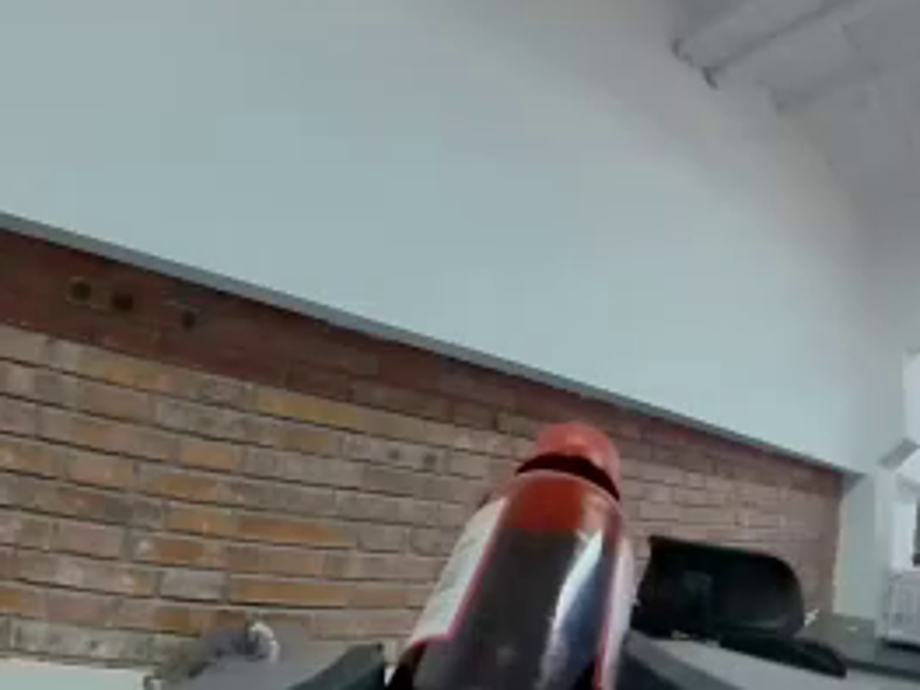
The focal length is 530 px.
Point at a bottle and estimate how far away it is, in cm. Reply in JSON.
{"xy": [508, 670], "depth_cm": 9.9}
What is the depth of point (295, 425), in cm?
98.6
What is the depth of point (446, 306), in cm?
105.4
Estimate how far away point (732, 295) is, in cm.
176.4
